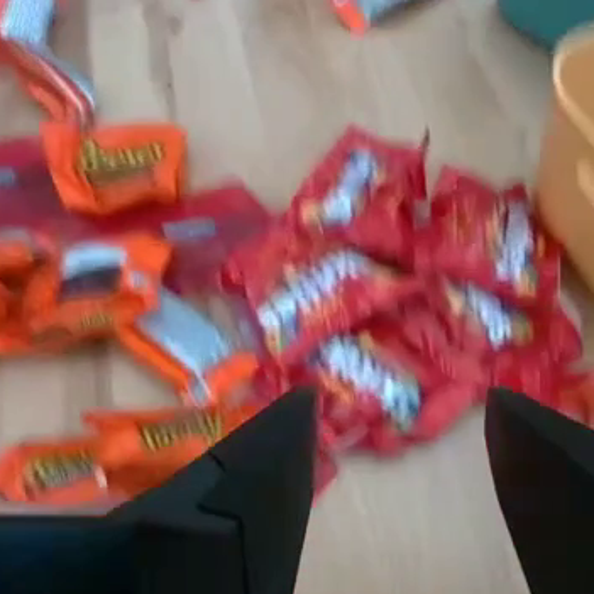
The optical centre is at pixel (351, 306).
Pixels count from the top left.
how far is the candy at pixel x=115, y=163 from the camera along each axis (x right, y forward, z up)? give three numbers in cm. (-12.1, 27.9, 7.4)
